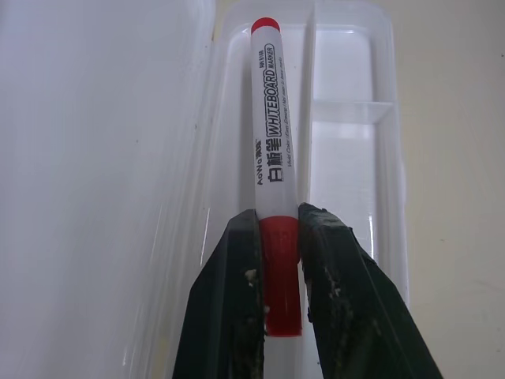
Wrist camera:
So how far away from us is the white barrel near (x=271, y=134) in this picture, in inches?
About 4 inches from the camera.
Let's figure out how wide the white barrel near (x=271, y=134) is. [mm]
The white barrel near (x=271, y=134): about 13 millimetres.
